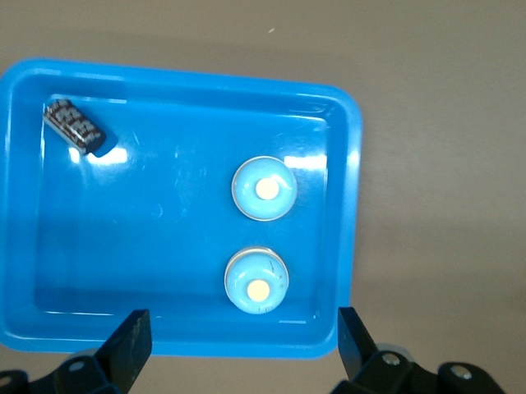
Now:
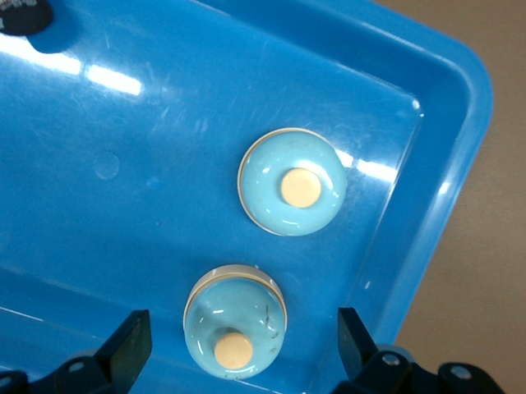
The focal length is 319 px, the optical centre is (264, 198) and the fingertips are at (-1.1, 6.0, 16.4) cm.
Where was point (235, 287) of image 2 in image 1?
[249, 258]
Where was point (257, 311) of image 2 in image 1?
[265, 266]
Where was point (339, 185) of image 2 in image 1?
[290, 182]
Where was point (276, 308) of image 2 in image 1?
[276, 262]
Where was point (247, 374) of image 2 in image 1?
[271, 303]
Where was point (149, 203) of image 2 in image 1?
[186, 225]
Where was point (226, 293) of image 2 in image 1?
[245, 263]
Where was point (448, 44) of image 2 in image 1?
[323, 88]
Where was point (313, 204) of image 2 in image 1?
[278, 196]
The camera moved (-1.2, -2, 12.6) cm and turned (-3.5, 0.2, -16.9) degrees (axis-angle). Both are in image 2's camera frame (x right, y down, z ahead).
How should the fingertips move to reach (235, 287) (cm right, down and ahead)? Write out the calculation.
Same point in image 1: (249, 258)
Lens distortion: small
With the camera's turn undone = (249, 258) rotated by (3.5, -0.2, 16.9) degrees = (234, 231)
Parallax in y = 231 - 287 = -56 px
Pixels from centre = 231 - 198 = 33 px
Depth = (focal length * move down - pixels from centre * move ahead) / parallax = (319 * (-2) - 33 * 12.6) / (-56) = (-638 - 415.8) / (-56) = -1053.8 / (-56) = 18.8 cm
Right of the camera = (x - centre x) * depth / focal length = (235 - 264) * 18.8 / 319 = -1.7 cm
Down from the camera = (y - centre y) * depth / focal length = (287 - 198) * 18.8 / 319 = 5.2 cm
Offset = (right, down, depth) - fingertips = (-1.7, 5.2, 18.8) - (-1.1, 6.0, 16.4) = (-0.6, -0.8, 2.4) cm
If I closed now, would that point be between the fingertips? no
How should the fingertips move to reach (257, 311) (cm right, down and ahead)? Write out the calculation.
Same point in image 1: (265, 266)
Lens distortion: small
With the camera's turn undone = (265, 266) rotated by (3.5, -0.2, 16.9) degrees = (247, 243)
Parallax in y = 243 - 311 = -68 px
Pixels from centre = 243 - 198 = 45 px
Depth = (focal length * move down - pixels from centre * move ahead) / parallax = (319 * (-2) - 45 * 12.6) / (-68) = (-638 - 567) / (-68) = -1205 / (-68) = 17.7 cm
Right of the camera = (x - centre x) * depth / focal length = (257 - 264) * 17.7 / 319 = -0.4 cm
Down from the camera = (y - centre y) * depth / focal length = (311 - 198) * 17.7 / 319 = 6.3 cm
Offset = (right, down, depth) - fingertips = (-0.4, 6.3, 17.7) - (-1.1, 6.0, 16.4) = (0.7, 0.3, 1.3) cm
If I closed now, would that point be between the fingertips? maybe
